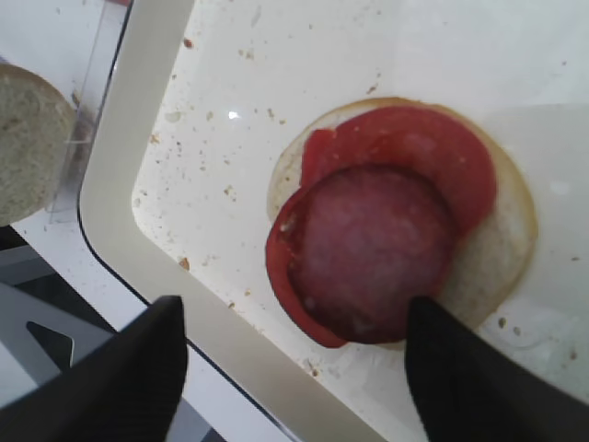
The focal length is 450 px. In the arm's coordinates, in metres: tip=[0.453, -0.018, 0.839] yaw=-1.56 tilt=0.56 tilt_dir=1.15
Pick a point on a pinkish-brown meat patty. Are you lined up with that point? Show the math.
Pinkish-brown meat patty: pixel (373, 249)
Where the gripper would land: (341, 297)
Gap right in the picture ≈ 0.010 m
Gap up in the picture ≈ 0.017 m
Picture right, in the arm's axes = (cos(yaw), sin(yaw)) = (cos(-1.56), sin(-1.56)) = (0.011, -1.000)
Picture up, in the arm's axes = (-sin(yaw), cos(yaw)) = (1.000, 0.011)
Move = gap right · picture right + gap up · picture up = 0.010 · (0.011, -1.000) + 0.017 · (1.000, 0.011) = (0.017, -0.010) m
Goal = tip + move = (0.453, -0.018) + (0.017, -0.010) = (0.470, -0.028) m
Distance to move = √(0.017² + (-0.010)²) = 0.01972 m
Lined up (within 0.02 m)? 0.01972 < 0.02, so yes
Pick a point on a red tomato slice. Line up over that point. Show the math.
Red tomato slice: pixel (433, 146)
Where the gripper would land: (341, 297)
Gap right in the picture ≈ 0.024 m
Gap up in the picture ≈ 0.049 m
Picture right, in the arm's axes = (cos(yaw), sin(yaw)) = (cos(-1.56), sin(-1.56)) = (0.011, -1.000)
Picture up, in the arm's axes = (-sin(yaw), cos(yaw)) = (1.000, 0.011)
Move = gap right · picture right + gap up · picture up = 0.024 · (0.011, -1.000) + 0.049 · (1.000, 0.011) = (0.049, -0.023) m
Goal = tip + move = (0.453, -0.018) + (0.049, -0.023) = (0.502, -0.041) m
Distance to move = √(0.049² + (-0.023)²) = 0.054 m
Already lined up (within 0.02 m)? 0.054 ≥ 0.02, so no
